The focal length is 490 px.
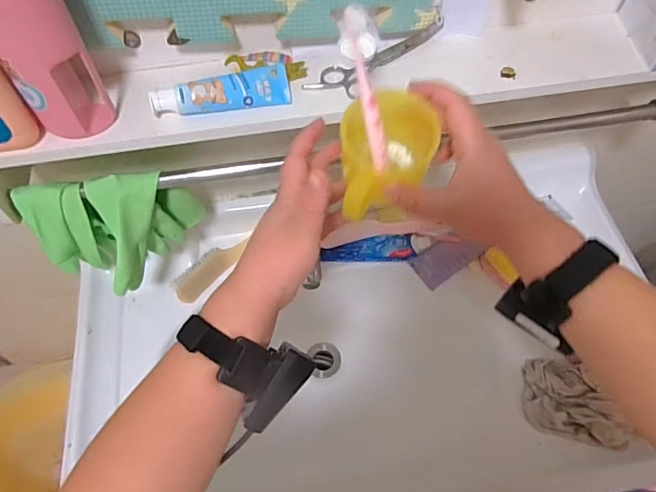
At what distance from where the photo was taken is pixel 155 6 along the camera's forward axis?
0.44 meters

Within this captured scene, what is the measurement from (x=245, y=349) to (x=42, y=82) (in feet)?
0.92

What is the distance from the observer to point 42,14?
0.37 meters

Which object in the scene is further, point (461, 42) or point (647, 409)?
point (461, 42)

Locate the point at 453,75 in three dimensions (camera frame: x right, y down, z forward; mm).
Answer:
(128, -174, 504)

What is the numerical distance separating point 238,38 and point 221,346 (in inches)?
12.90

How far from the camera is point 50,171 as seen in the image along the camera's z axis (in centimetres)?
64.6

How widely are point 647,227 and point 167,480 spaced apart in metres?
1.11

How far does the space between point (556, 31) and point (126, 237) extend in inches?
20.84

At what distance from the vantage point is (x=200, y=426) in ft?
1.09

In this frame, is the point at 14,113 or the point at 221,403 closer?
the point at 221,403

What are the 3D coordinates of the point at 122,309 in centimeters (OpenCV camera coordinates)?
(-30.6, 9.4, 73.7)

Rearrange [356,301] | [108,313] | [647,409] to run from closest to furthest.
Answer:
[647,409], [108,313], [356,301]

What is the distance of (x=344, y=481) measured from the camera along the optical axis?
2.611ft

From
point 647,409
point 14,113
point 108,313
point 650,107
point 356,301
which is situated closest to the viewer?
point 647,409

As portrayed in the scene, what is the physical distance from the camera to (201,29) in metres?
0.47

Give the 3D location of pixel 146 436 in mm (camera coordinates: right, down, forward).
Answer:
(-116, 122, 316)

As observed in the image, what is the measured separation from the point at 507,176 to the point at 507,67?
0.678 feet

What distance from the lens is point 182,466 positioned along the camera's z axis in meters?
0.33

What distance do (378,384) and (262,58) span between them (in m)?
0.54

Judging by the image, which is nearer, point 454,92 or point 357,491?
point 454,92

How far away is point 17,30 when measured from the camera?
14.62 inches

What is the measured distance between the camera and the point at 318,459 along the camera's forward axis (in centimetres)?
81.1
